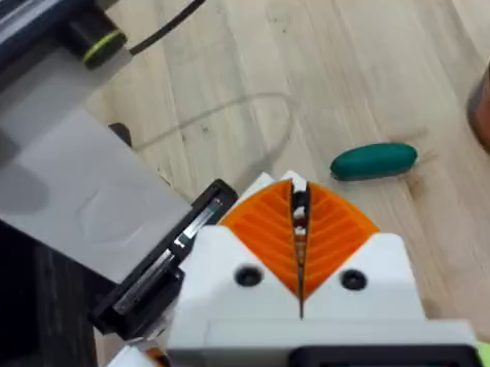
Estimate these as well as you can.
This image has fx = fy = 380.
Query: Please tell me how long the dark green vegetable seen at (x=374, y=160) is. Answer in centimeters. Number only.
Result: 9.2
Query: What's the dark green vegetable seen at (x=374, y=160)'s width? Answer in centimeters. Number only.
Result: 3.8
